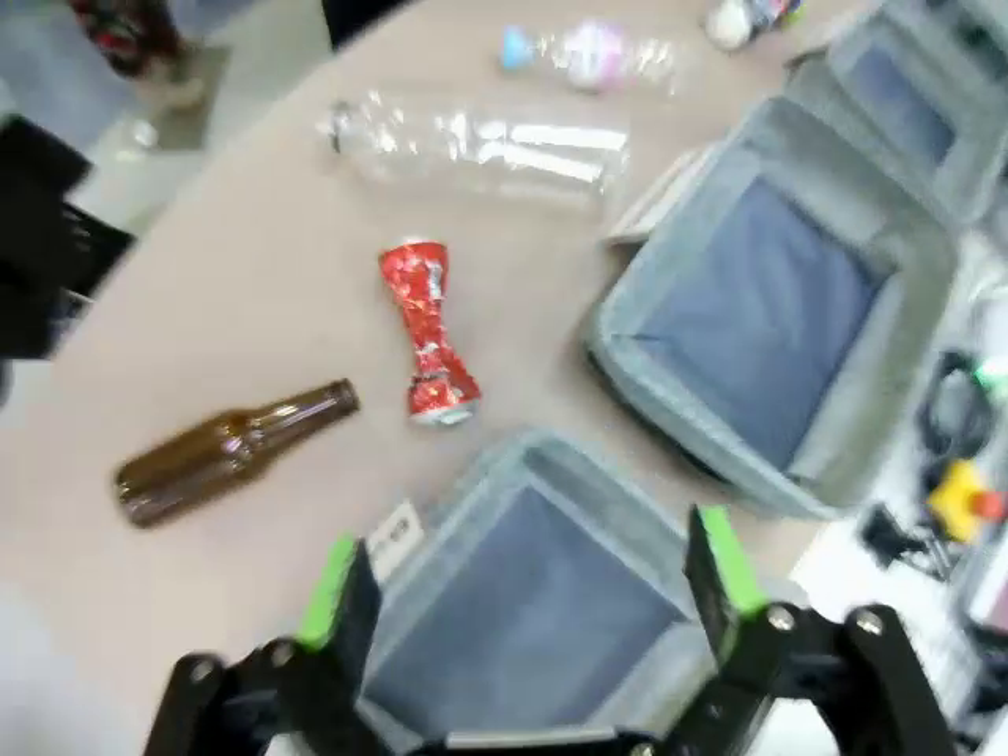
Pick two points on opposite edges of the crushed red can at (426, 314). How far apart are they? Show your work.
Real span ~ 12.8 cm
Edge pixels: (412, 240), (449, 424)
Span in pixels = sqrt((449 - 412)**2 + (424 - 240)**2) = 188 px
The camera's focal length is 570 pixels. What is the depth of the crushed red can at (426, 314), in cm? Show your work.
Depth = focal length * real span / span in pixels = 570 * 12.8 / 188 = 38.8 cm
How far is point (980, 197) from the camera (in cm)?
40.5
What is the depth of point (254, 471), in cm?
37.1
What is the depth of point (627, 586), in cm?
40.6
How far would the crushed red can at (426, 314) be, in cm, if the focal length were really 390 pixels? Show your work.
Depth = focal length * real span / span in pixels = 390 * 12.8 / 188 = 26.6 cm
